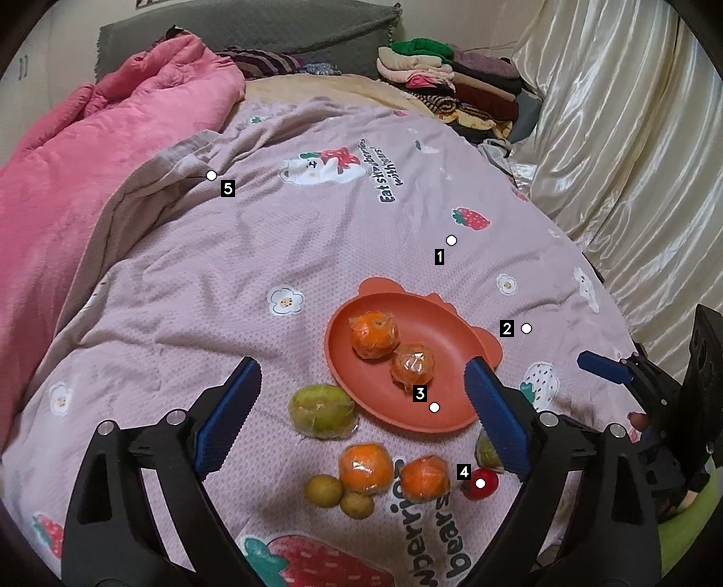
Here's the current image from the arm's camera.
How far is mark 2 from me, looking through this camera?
29.2 cm

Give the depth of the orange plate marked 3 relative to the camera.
22.1 cm

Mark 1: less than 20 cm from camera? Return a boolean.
False

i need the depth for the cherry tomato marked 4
17.3 cm

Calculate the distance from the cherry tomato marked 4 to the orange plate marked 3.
8.4 cm

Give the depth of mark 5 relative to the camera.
35.7 cm

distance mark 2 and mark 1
15.7 cm

